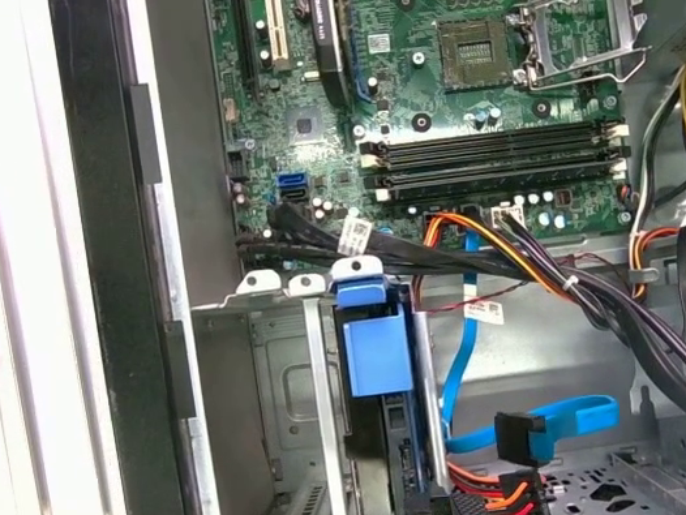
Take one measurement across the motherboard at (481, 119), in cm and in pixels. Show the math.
Real size ≈ 24.5 cm
Opposite edges: (223, 119), (621, 119)
Apparent size = 621 - 223 = 398 px
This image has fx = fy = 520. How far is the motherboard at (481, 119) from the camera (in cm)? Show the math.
Distance = focal length · real size / apparent size = 520 · 24.5 / 398 = 32.0 cm
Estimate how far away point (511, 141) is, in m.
0.32
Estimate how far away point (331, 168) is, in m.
0.32
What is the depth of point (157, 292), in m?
0.17
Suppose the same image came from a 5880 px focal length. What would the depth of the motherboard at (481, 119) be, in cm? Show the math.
Distance = focal length · real size / apparent size = 5880 · 24.5 / 398 = 362.0 cm
